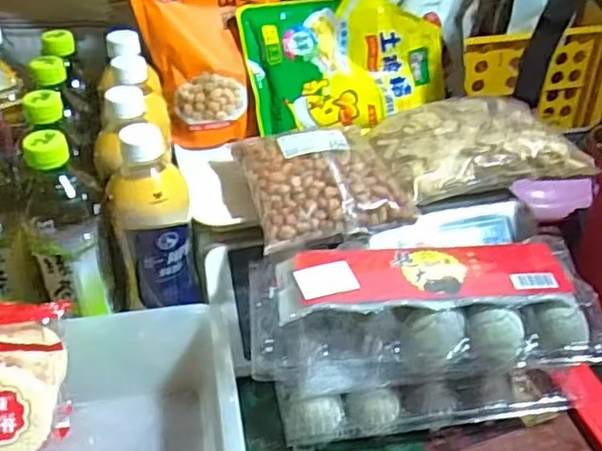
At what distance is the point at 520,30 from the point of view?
0.91 metres

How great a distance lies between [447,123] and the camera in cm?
64.6

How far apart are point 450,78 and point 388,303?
1.305 feet

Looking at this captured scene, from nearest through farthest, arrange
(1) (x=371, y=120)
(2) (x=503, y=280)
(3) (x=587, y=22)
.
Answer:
(2) (x=503, y=280) < (1) (x=371, y=120) < (3) (x=587, y=22)

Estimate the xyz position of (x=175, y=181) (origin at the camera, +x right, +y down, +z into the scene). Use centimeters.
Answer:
(-10.0, -3.5, 51.6)

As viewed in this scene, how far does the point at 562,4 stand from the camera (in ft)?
2.36

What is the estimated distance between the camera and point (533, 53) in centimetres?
77.8

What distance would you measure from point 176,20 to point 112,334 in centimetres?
32.0

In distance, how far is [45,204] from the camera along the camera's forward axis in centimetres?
50.2

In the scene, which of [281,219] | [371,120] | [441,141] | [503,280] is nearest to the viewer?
[503,280]

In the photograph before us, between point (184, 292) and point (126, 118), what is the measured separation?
15.6cm

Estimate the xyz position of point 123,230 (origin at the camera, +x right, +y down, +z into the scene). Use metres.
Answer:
(-0.138, 0.004, 0.504)

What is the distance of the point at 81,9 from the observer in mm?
724

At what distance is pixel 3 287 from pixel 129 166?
163 mm

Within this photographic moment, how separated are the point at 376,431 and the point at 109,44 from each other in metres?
0.45

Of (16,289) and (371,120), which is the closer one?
(16,289)

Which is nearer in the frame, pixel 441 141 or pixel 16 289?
pixel 16 289

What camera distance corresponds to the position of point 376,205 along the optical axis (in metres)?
0.54

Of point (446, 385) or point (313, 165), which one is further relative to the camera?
point (313, 165)

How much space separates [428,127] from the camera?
0.65 m

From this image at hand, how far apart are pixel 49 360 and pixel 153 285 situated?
0.322 ft

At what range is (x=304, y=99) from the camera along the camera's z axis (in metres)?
0.68

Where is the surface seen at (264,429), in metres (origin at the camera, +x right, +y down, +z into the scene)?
(-0.030, 0.170, 0.544)
